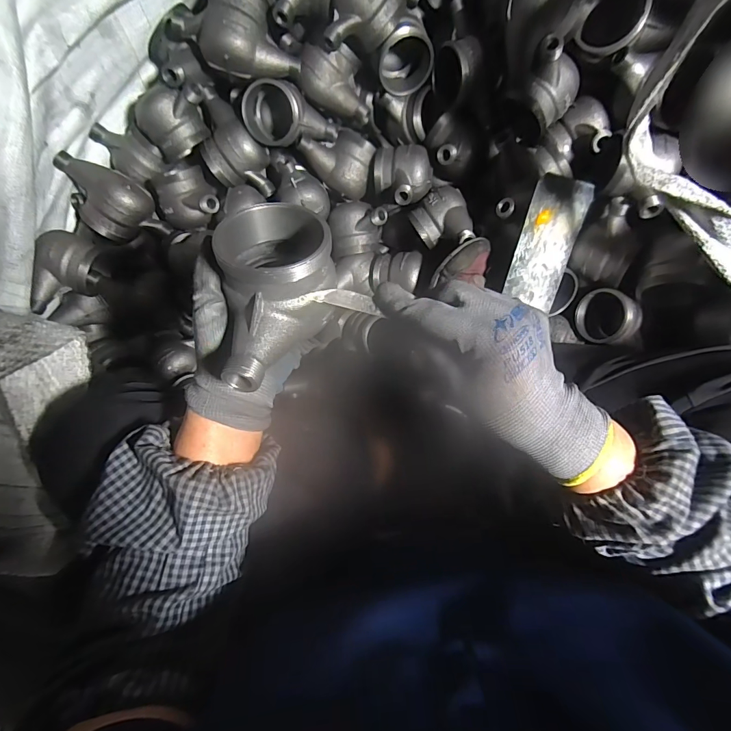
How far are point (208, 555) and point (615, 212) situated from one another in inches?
23.21

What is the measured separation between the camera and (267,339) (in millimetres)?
254

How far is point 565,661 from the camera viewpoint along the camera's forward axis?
7.52 inches

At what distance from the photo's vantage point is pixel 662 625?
193 millimetres

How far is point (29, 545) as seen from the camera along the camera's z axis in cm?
31.5

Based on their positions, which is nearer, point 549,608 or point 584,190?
point 549,608

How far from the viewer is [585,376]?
0.410m

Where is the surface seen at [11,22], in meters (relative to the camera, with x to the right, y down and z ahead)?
(-0.321, -0.310, 0.355)

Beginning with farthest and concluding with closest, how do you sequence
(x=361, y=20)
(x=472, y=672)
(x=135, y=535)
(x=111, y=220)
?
(x=111, y=220)
(x=361, y=20)
(x=135, y=535)
(x=472, y=672)

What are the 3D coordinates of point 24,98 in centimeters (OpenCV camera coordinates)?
(-32.2, -25.2, 37.1)

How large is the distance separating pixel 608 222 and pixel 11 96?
26.28 inches

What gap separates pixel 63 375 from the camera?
0.358m

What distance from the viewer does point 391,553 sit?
37.0cm

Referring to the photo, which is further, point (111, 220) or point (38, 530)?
point (111, 220)

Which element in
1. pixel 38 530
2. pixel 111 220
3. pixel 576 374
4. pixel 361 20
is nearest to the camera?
pixel 38 530

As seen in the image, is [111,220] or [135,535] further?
[111,220]

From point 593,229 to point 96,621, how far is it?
0.649 metres

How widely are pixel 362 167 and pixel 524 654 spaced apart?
59.4 centimetres

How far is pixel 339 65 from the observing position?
53.3cm

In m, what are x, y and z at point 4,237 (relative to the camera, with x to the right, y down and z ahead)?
(-0.351, -0.124, 0.381)

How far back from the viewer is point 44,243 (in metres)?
0.527

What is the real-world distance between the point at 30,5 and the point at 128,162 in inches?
7.22

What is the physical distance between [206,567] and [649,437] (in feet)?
0.997
